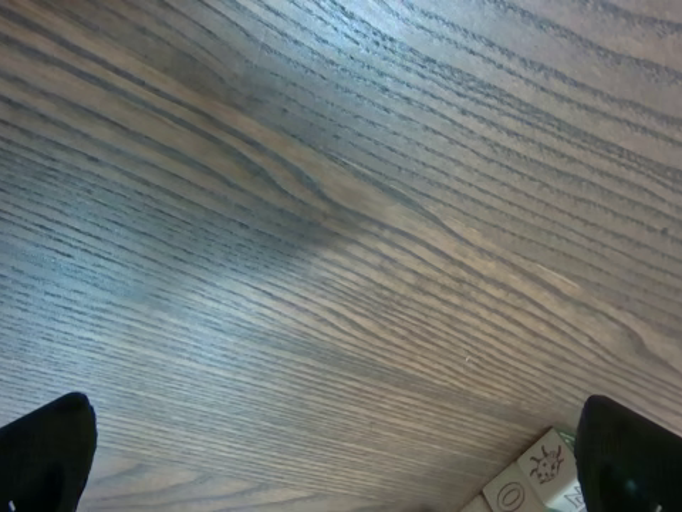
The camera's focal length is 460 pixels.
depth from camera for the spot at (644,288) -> Approximately 0.222 m
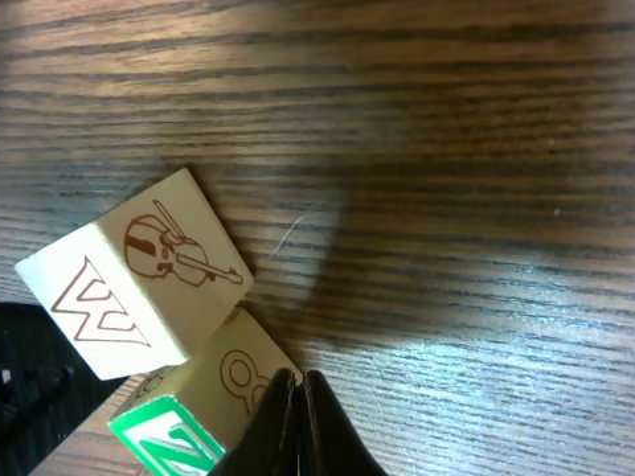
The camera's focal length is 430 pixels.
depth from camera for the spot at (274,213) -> Approximately 0.092 m
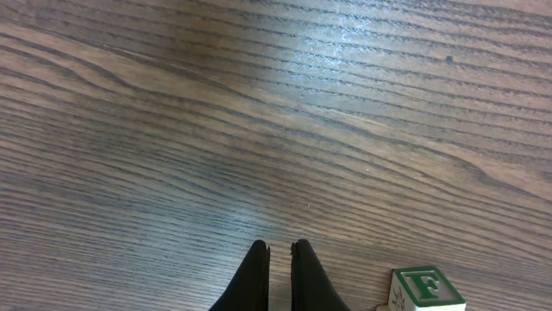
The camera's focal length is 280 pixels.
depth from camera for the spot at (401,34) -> Approximately 0.131 m
